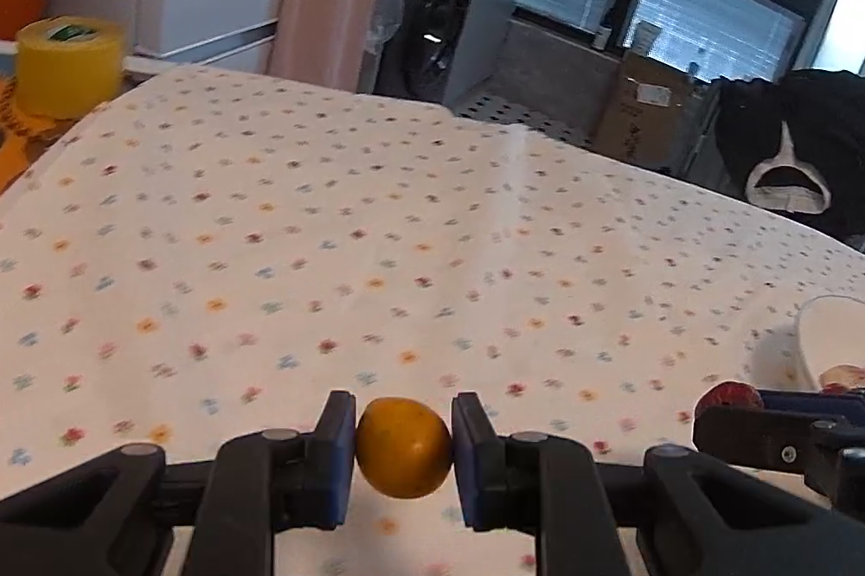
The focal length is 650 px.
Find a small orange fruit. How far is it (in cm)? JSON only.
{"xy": [401, 436], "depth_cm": 12.9}
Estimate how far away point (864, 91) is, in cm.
106.9
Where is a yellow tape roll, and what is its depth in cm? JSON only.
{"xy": [69, 61], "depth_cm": 36.5}
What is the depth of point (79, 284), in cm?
25.3
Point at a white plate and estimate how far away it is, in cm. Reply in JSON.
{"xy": [838, 331], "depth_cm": 34.7}
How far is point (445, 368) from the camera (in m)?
0.276
